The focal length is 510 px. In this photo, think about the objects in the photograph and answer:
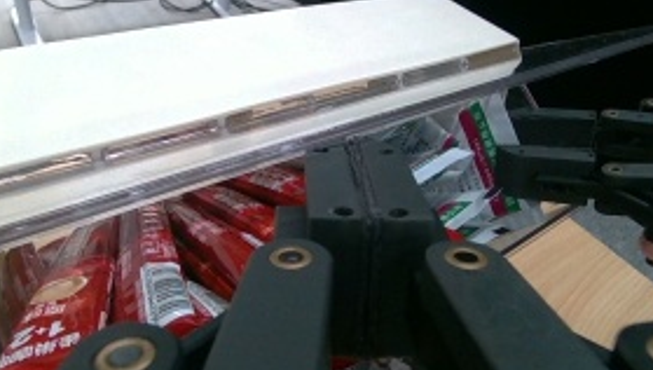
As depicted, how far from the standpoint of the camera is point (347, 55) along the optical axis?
22.9 cm

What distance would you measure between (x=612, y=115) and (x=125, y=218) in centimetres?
21.7

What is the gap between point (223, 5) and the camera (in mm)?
2063

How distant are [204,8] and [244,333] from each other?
7.469ft

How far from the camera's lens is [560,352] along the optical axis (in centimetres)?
5.8

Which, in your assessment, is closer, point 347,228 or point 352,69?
point 347,228

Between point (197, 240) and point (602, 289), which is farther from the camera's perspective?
point (602, 289)

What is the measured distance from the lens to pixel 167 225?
0.599 feet

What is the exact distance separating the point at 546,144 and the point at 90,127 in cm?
20.1

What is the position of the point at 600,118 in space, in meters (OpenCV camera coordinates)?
(0.127, -0.031, 0.239)

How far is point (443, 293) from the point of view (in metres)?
0.071

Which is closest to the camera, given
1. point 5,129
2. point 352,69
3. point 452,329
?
point 452,329

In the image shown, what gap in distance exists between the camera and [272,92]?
196mm

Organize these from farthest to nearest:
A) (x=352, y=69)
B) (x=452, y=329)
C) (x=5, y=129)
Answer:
(x=352, y=69)
(x=5, y=129)
(x=452, y=329)

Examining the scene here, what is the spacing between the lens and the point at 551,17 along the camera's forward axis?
4.244 ft

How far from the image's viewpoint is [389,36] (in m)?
0.252

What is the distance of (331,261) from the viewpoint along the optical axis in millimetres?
75

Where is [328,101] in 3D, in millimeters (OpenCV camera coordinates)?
(1, -34, 211)

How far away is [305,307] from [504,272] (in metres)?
0.030

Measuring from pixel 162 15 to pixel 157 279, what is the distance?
6.905 feet

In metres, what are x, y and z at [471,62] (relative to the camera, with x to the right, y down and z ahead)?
(0.074, -0.063, 0.261)

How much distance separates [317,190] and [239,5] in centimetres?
221.5

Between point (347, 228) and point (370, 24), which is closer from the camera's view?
point (347, 228)
